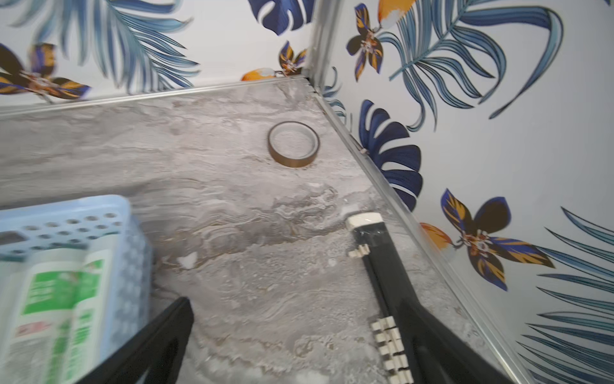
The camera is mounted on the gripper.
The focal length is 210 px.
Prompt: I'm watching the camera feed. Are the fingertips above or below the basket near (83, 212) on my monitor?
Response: Below.

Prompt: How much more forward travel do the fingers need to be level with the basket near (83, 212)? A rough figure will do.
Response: About 4in.

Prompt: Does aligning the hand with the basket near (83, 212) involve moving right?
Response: No.

